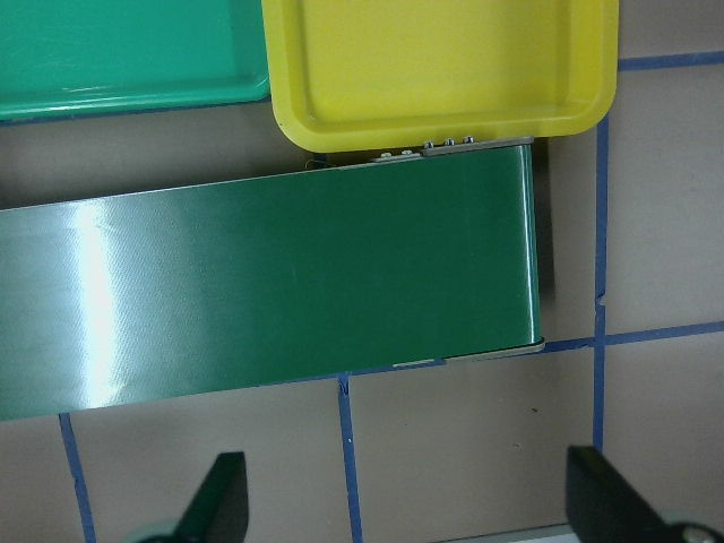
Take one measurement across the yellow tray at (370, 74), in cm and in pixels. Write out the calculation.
Real span ≈ 26.5 cm
Edges: (270, 75), (615, 75)
Apparent span = 615 − 270 = 345 px
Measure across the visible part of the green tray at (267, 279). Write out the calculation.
Real span ≈ 14.8 cm
Edges: (251, 180), (277, 380)
Apparent span = √((277 − 251)² + (380 − 180)²) = 202 px
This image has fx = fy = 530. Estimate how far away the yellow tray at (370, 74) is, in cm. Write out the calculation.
Depth = focal length × real span ÷ apparent span = 530 × 26.5 ÷ 345 = 40.7 cm
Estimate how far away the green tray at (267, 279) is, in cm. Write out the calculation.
Depth = focal length × real span ÷ apparent span = 530 × 14.8 ÷ 202 = 38.8 cm
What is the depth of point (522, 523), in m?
0.526
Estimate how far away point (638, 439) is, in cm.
51.6
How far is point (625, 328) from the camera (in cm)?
48.7
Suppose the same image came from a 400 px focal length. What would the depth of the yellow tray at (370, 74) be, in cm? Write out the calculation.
Depth = focal length × real span ÷ apparent span = 400 × 26.5 ÷ 345 = 30.7 cm
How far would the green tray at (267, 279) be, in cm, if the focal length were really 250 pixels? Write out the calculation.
Depth = focal length × real span ÷ apparent span = 250 × 14.8 ÷ 202 = 18.3 cm
